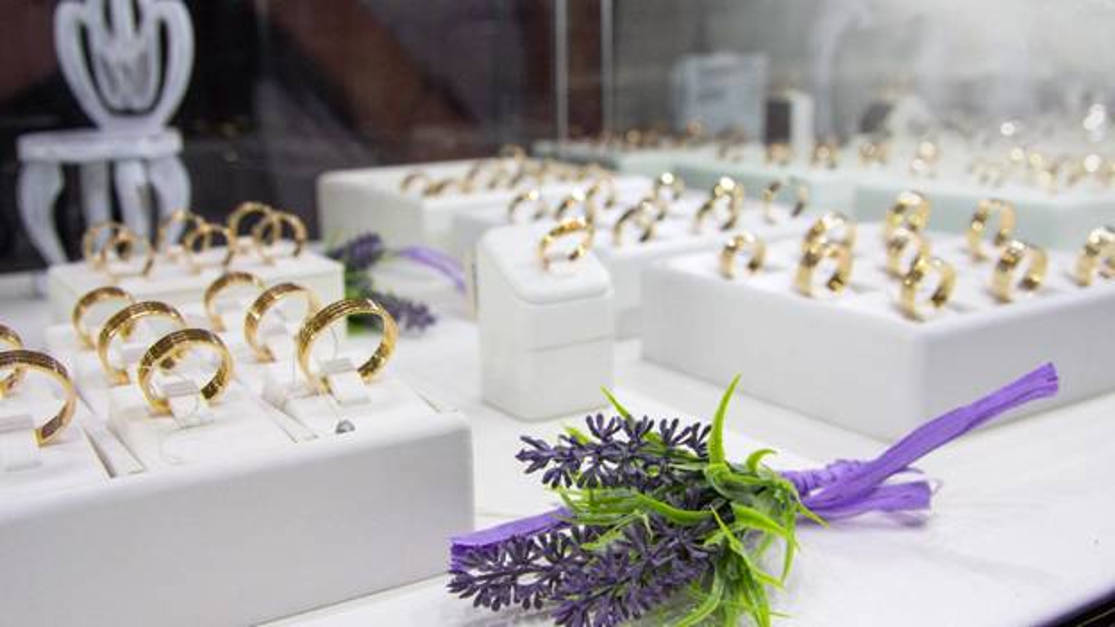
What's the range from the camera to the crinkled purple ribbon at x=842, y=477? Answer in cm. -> 40.8cm
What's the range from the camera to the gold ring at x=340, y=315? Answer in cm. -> 39.4cm
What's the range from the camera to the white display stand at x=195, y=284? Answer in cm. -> 54.7cm
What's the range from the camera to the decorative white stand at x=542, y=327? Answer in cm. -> 47.7cm
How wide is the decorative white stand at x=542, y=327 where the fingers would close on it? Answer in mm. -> 37mm
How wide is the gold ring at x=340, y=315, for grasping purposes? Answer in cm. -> 2.2cm
